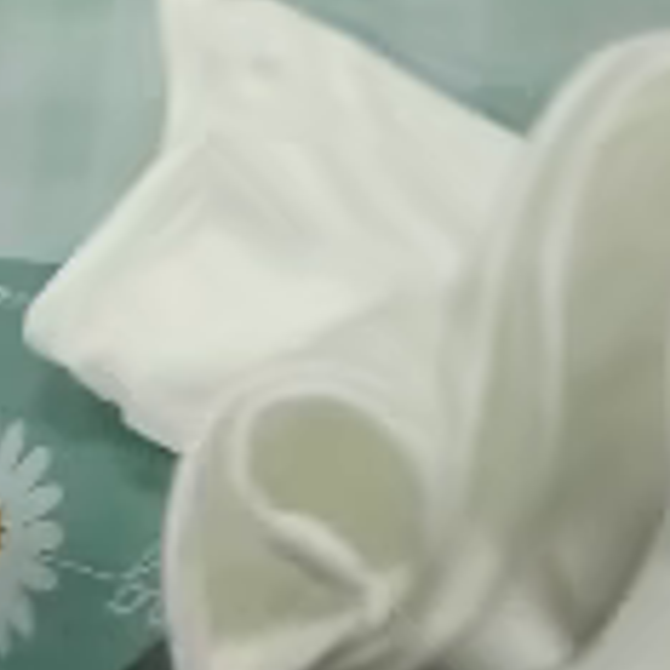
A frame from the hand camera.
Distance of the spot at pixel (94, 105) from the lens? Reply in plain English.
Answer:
The estimated depth of the spot at pixel (94, 105) from the camera is 0.608 m.
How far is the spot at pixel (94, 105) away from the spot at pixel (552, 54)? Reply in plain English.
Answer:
The real-world distance between the spot at pixel (94, 105) and the spot at pixel (552, 54) is approximately 0.228 m.
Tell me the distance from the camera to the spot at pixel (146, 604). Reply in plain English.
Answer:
The z-distance from the camera to the spot at pixel (146, 604) is 0.542 m.
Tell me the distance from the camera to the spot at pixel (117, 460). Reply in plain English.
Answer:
The distance between the lens and the spot at pixel (117, 460) is 0.566 m.
